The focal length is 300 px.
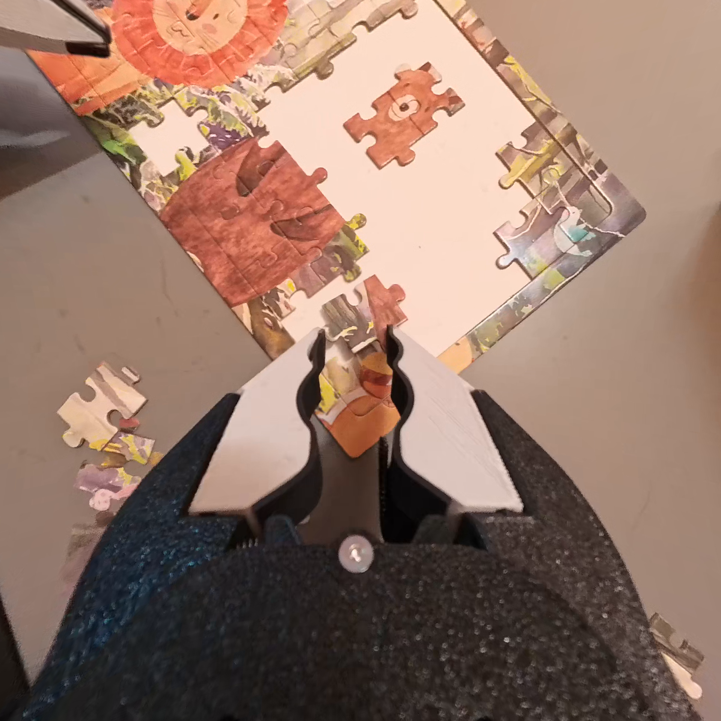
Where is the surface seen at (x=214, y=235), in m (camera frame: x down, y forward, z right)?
(-0.068, 0.165, -0.080)

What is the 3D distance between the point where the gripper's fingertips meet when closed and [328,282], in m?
0.035

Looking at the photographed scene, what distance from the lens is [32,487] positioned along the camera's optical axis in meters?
0.153

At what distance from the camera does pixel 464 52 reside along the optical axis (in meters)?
0.177

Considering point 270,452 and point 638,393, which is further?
point 638,393

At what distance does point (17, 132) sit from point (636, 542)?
400 mm

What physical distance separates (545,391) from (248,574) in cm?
16.7

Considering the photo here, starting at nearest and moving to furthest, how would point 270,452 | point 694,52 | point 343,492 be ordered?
point 270,452, point 343,492, point 694,52

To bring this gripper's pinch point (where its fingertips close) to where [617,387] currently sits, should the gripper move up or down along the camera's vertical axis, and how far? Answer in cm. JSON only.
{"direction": "down", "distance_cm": 3.0}

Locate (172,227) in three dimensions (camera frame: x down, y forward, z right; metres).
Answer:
(-0.072, 0.165, -0.102)

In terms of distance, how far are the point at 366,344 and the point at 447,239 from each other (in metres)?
0.074

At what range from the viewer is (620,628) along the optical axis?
1.82 inches

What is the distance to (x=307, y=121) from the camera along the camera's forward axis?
17.3cm

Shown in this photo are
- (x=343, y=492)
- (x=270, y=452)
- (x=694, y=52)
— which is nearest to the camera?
(x=270, y=452)

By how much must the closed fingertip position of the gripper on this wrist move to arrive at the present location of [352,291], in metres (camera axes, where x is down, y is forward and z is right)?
(-0.022, 0.013, -0.003)

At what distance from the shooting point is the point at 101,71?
16.9 centimetres

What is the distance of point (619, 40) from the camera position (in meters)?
0.179

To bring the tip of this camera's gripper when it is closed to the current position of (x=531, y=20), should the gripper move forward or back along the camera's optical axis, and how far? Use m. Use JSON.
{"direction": "forward", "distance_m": 0.026}

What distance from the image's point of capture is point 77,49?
129 mm

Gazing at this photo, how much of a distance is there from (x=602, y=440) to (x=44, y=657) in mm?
303

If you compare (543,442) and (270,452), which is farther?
(543,442)

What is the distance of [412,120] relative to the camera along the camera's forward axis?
172 mm

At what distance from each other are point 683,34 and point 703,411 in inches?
8.75

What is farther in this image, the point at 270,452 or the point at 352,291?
the point at 352,291

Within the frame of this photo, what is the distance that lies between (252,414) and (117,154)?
183 mm

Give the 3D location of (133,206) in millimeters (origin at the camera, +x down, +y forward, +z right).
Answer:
(-84, 165, -124)

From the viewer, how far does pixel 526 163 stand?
0.172 metres
